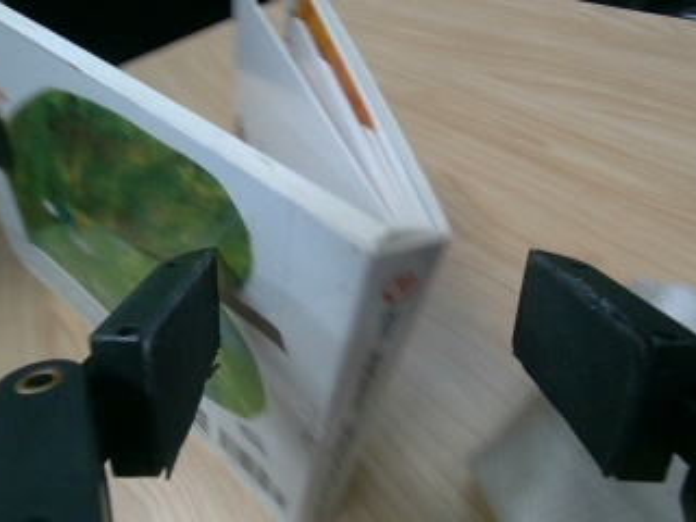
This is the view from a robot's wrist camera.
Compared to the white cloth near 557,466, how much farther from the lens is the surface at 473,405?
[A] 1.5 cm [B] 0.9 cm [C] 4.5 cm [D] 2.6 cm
C
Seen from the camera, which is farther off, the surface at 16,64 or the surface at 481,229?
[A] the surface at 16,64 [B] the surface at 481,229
B
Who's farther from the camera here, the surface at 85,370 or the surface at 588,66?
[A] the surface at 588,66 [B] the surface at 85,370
A
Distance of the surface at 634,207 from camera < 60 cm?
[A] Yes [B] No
A
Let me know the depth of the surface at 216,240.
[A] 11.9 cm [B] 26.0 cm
A
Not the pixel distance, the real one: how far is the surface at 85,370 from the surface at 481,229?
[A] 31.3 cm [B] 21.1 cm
B
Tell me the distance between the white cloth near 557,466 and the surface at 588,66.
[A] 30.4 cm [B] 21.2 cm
A
